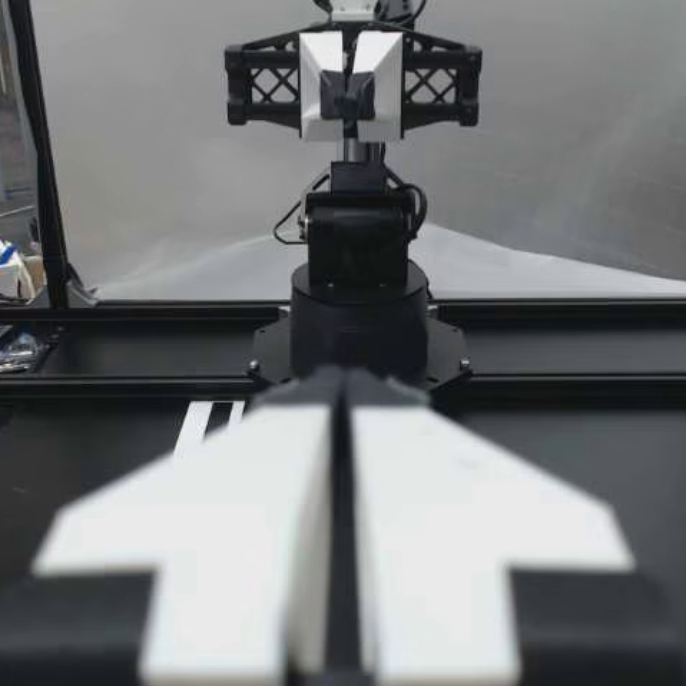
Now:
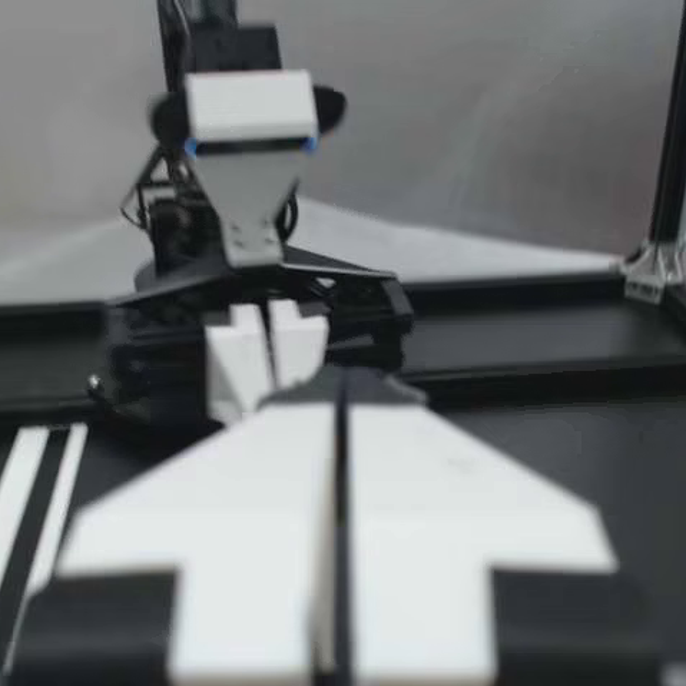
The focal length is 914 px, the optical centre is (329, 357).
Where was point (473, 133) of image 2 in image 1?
[591, 169]
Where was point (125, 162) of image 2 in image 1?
[279, 184]
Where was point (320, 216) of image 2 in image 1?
[447, 239]
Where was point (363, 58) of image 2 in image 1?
[494, 98]
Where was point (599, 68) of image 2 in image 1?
out of view
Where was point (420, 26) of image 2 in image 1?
[547, 71]
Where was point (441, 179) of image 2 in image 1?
[560, 209]
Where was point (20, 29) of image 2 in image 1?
[201, 68]
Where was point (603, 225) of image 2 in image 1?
out of view
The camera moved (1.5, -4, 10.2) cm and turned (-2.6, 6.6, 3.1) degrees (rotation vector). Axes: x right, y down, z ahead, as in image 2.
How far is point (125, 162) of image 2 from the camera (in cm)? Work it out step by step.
Same point in image 1: (279, 184)
Lens distortion: small
With the camera's turn undone = (279, 184) rotated by (2.6, -6.6, -3.1) degrees = (161, 144)
Parallax in x = 161 - 125 = 36 px
Pixels from centre = 161 - 329 = -168 px
Depth = (focal length * move right - pixels from centre * move ahead) / parallax = (914 * 1.5 - (-168) * 10.2) / 36 = (1371 - (-1713.6)) / 36 = 3084.6 / 36 = 85.7 cm
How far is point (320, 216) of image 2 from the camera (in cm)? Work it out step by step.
Same point in image 1: (447, 239)
Lens distortion: small
With the camera's turn undone = (447, 239) rotated by (2.6, -6.6, -3.1) degrees = (334, 194)
Parallax in y = 194 - 216 = -22 px
Pixels from centre = 194 - 357 = -163 px
Depth = (focal length * move down - pixels from centre * move ahead) / parallax = (914 * (-4) - (-163) * 10.2) / (-22) = (-3656 - (-1662.6)) / (-22) = -1993.4 / (-22) = 90.6 cm
